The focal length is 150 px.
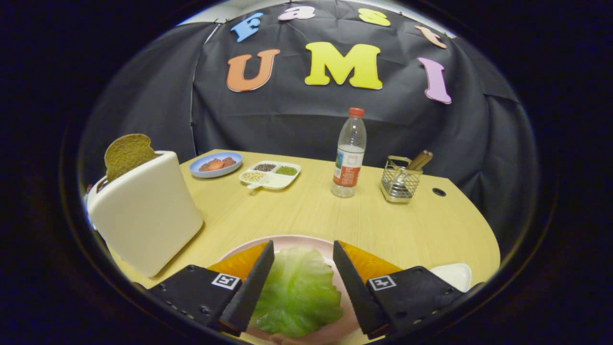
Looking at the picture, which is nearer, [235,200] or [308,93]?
[235,200]

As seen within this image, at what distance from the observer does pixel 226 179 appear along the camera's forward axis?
429 mm

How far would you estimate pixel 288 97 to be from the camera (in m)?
0.645

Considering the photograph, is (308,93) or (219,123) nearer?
(308,93)

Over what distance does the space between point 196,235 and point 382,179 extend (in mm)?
482

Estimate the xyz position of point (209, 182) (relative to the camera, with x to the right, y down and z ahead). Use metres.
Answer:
(-0.320, 0.024, 0.407)

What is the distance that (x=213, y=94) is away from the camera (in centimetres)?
64.1

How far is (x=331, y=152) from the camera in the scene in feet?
2.372

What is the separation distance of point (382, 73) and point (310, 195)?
0.707 meters

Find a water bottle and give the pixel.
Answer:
(349, 154)

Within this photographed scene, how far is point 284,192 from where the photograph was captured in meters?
0.389

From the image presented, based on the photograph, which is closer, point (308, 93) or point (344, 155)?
point (344, 155)

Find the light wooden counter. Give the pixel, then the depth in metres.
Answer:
[306, 211], 0.321 metres

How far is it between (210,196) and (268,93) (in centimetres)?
61.5

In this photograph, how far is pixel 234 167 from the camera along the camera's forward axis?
0.473 meters

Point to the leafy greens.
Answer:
[298,293]

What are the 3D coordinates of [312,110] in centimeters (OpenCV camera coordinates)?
(0.9, -34.6, 65.6)

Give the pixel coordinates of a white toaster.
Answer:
(148,216)

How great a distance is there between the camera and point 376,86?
546 mm

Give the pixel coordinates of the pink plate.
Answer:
(287, 240)

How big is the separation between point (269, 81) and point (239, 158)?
0.477 meters

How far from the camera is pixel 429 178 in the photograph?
0.514m

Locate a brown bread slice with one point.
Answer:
(127, 154)
